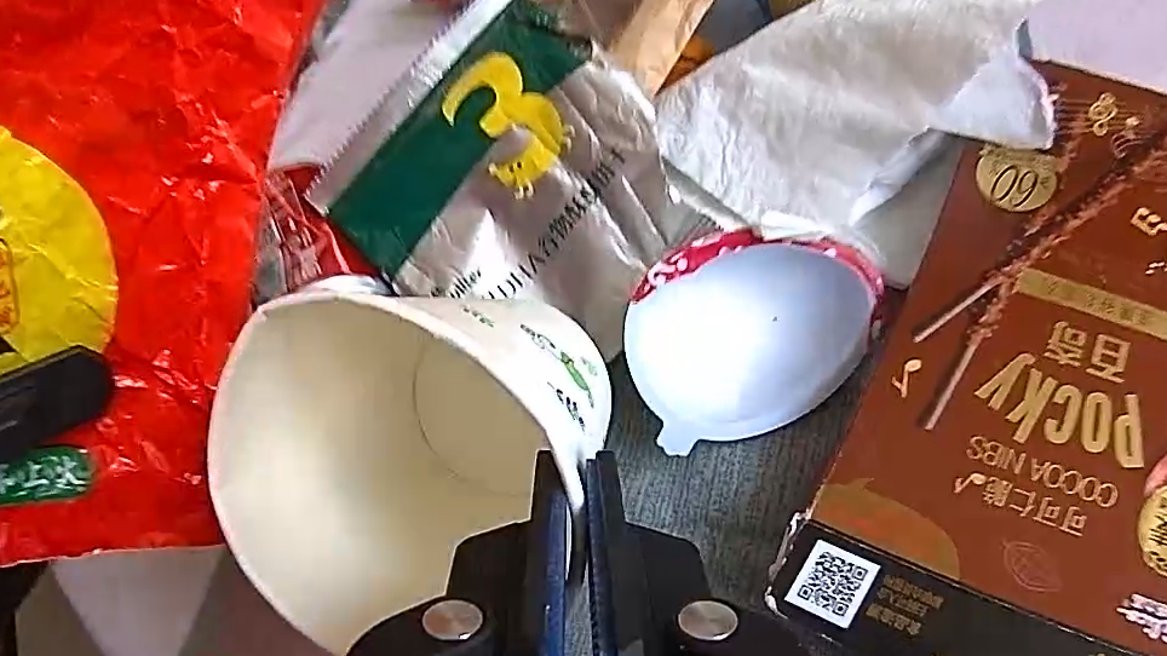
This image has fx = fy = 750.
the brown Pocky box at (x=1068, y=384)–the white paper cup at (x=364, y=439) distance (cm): 16.3
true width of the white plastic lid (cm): 7.4
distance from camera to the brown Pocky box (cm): 15.0
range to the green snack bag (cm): 23.6
